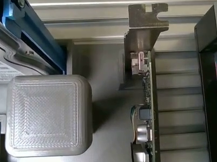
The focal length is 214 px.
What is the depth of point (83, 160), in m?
0.205
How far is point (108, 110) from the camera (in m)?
0.213
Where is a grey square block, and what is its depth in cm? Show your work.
Position in the image: (50, 116)
Opposite edges: (6, 117), (91, 114)
Size in pixels = √((91 - 6)² + (117 - 114)²) = 85 px
True size ≈ 2.9 cm
Distance = focal length × true size / size in pixels = 214 × 2.9 / 85 = 7.3 cm
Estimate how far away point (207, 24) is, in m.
0.195
